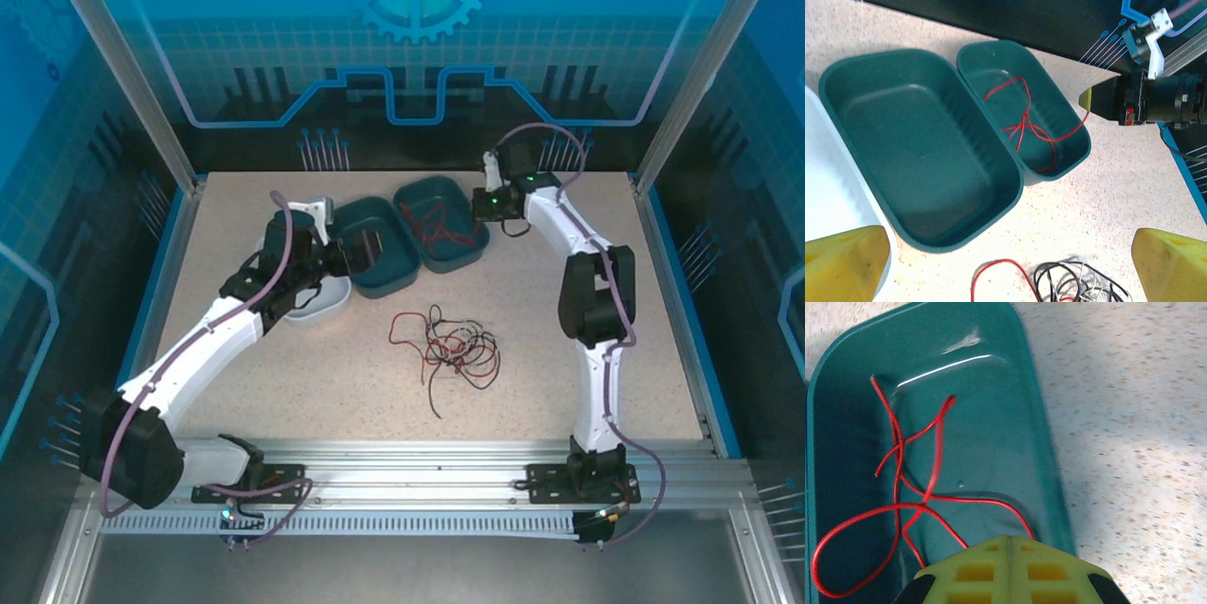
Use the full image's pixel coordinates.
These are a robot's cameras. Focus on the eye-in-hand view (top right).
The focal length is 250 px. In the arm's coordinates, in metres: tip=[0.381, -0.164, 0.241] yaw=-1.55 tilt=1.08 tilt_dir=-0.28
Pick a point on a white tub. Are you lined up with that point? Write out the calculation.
White tub: pixel (824, 183)
Where the gripper would land if it went straight down: (910, 274)
Offset right in the image: about -0.108 m
Offset up in the image: about 0.084 m
Image right, in the arm's axes = (cos(yaw), sin(yaw)) = (cos(-1.55), sin(-1.55)) = (0.021, -1.000)
Image up, in the arm's axes = (-sin(yaw), cos(yaw)) = (1.000, 0.021)
Move = offset right * image right + offset up * image up = -0.108 * (0.021, -1.000) + 0.084 * (1.000, 0.021) = (0.082, 0.110) m
Goal = tip + move = (0.381, -0.164) + (0.082, 0.110) = (0.463, -0.054) m
Distance to move = sqrt(0.082^2 + 0.110^2) = 0.137 m
Lined up (within 0.02 m)? 0.137 >= 0.02, so no
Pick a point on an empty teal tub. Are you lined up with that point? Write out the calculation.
Empty teal tub: pixel (842, 76)
Where the gripper would land if it went straight down: (910, 274)
Offset right in the image: about -0.121 m
Offset up in the image: about 0.194 m
Image right, in the arm's axes = (cos(yaw), sin(yaw)) = (cos(-1.55), sin(-1.55)) = (0.021, -1.000)
Image up, in the arm's axes = (-sin(yaw), cos(yaw)) = (1.000, 0.021)
Move = offset right * image right + offset up * image up = -0.121 * (0.021, -1.000) + 0.194 * (1.000, 0.021) = (0.191, 0.125) m
Goal = tip + move = (0.381, -0.164) + (0.191, 0.125) = (0.572, -0.039) m
Distance to move = sqrt(0.191^2 + 0.125^2) = 0.228 m
Lined up (within 0.02 m)? 0.228 >= 0.02, so no
